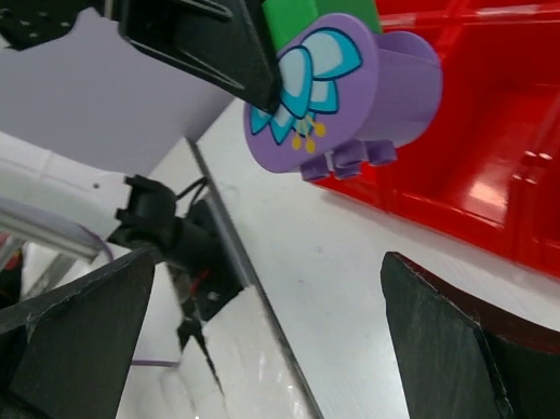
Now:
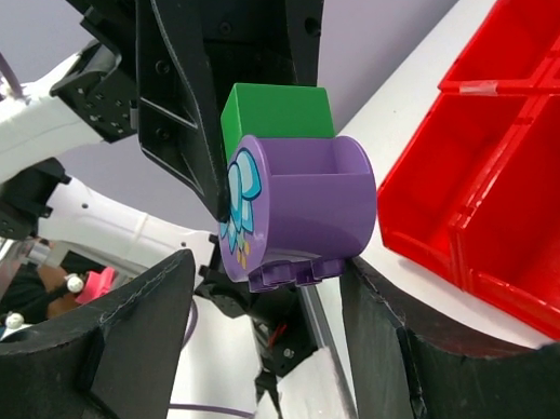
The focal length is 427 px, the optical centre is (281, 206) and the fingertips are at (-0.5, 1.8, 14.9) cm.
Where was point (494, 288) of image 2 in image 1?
[418, 203]
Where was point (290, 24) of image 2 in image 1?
out of view
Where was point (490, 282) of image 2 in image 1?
[412, 200]
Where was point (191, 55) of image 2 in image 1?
out of view
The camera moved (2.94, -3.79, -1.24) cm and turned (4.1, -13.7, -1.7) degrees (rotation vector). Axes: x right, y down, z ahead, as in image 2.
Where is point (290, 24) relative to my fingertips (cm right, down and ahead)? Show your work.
Match in image 1: out of view, so can't triangulate
Estimated depth ~ 17.7 cm
Right of the camera = (x - centre x) * depth / focal length = (290 - 281) * 17.7 / 427 = 0.4 cm
Down from the camera = (y - centre y) * depth / focal length = (24 - 206) * 17.7 / 427 = -7.5 cm
From the fingertips = (right, down, depth) - fingertips = (0.4, -7.5, 17.7) - (-0.5, 1.8, 14.9) = (0.9, -9.3, 2.8) cm
Between the fingers? no
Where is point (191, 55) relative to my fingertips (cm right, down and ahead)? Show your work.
Match in image 1: out of view, so can't triangulate
Estimated depth ~ 15.4 cm
Right of the camera = (x - centre x) * depth / focal length = (191 - 281) * 15.4 / 427 = -3.2 cm
Down from the camera = (y - centre y) * depth / focal length = (55 - 206) * 15.4 / 427 = -5.4 cm
From the fingertips = (right, down, depth) - fingertips = (-3.2, -5.4, 15.4) - (-0.5, 1.8, 14.9) = (-2.7, -7.2, 0.5) cm
Between the fingers? no
